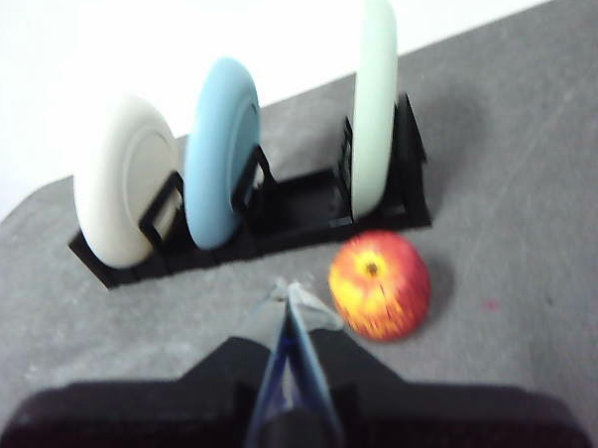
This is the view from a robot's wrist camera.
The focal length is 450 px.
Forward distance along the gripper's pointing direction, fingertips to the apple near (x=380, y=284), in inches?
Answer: 5.8 in
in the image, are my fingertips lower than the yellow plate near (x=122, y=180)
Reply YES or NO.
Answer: YES
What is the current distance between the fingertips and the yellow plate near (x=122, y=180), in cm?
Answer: 38.0 cm
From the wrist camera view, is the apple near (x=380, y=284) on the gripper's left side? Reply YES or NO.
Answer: NO
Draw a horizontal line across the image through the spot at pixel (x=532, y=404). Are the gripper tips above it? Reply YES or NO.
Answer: YES
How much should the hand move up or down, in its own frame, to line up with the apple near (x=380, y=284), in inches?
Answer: 3.3 in down
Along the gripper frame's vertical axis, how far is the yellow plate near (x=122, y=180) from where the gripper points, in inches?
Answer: 2.7 in down
